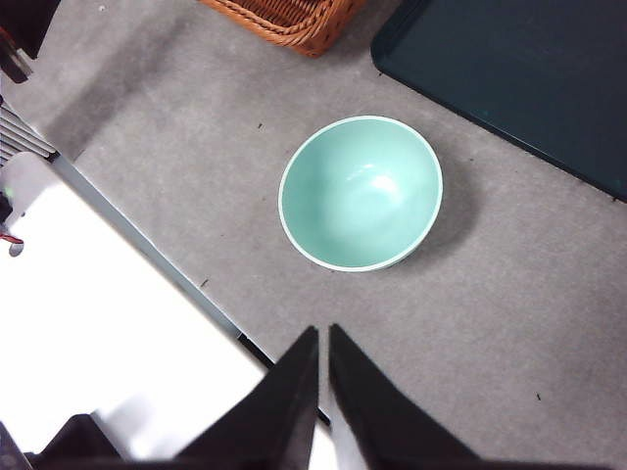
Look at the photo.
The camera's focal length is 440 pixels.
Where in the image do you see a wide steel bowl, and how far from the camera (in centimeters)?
No wide steel bowl in this image
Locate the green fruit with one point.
Not in the image
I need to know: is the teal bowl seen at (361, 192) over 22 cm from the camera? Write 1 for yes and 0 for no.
1
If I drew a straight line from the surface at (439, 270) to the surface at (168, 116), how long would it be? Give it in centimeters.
32.0
